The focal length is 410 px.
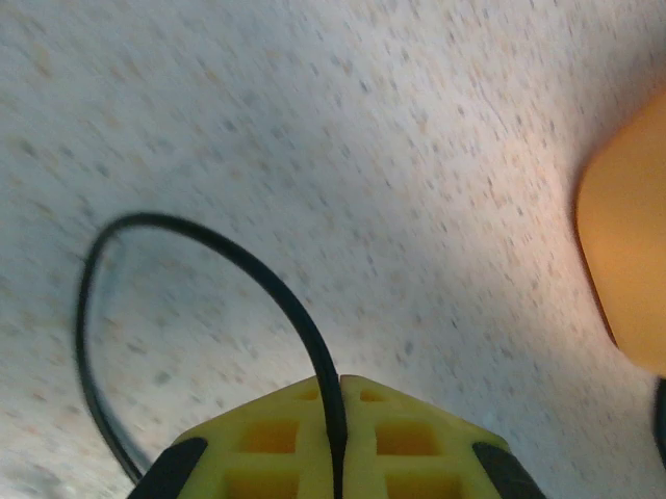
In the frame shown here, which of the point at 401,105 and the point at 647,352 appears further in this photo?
the point at 647,352

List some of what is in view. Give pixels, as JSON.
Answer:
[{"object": "black cable", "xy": [213, 241]}]

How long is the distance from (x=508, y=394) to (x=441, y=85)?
0.150 metres

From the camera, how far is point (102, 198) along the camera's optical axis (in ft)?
0.372

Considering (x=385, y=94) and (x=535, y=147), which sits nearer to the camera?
(x=385, y=94)

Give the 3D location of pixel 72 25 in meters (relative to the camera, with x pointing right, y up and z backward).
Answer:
(-0.071, 0.061, -0.109)

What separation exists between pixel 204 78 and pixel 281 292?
0.092 metres

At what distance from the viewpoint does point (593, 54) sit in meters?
0.229

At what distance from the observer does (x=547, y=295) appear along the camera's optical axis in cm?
21.2

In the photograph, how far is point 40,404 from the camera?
4.22 inches

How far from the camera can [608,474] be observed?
0.244 m

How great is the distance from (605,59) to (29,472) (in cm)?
32.1

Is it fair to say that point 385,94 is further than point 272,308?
Yes

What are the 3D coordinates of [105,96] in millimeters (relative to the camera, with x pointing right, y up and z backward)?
(-64, 43, -113)

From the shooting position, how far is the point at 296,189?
0.466 ft

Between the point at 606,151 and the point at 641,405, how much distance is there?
0.171m

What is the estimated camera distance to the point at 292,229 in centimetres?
14.2

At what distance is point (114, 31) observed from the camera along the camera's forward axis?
11.4 centimetres
